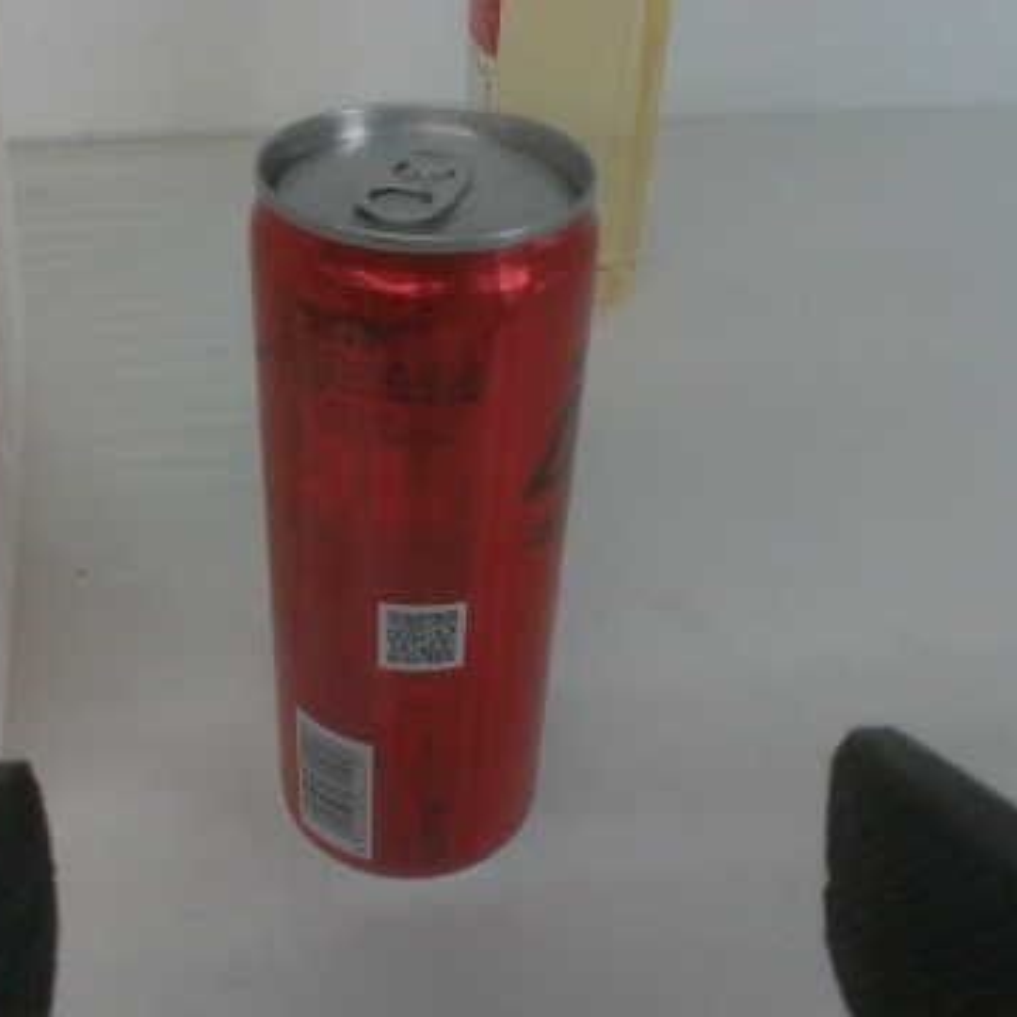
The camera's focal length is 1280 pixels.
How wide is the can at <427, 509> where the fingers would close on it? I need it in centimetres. 5.1 cm
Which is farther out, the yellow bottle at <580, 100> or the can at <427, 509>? the yellow bottle
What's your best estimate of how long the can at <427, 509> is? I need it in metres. 0.149 m
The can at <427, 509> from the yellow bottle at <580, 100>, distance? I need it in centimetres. 26.3 cm
